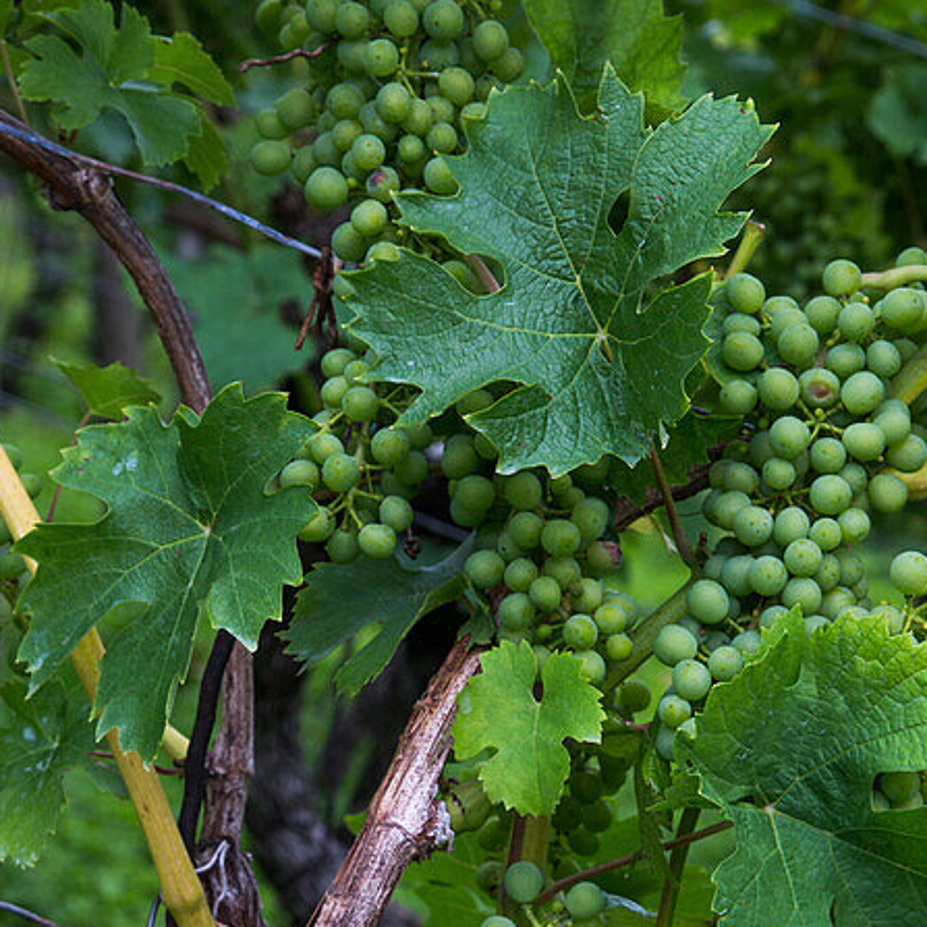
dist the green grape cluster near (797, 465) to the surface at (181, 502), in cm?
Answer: About 18.4 cm
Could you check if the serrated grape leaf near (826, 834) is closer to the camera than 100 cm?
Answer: Yep
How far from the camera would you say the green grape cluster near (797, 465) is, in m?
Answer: About 0.693 m
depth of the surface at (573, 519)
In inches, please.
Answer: About 27.5 in
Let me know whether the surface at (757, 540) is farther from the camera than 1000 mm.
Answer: Nope
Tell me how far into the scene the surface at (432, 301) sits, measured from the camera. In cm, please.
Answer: About 66.9 cm
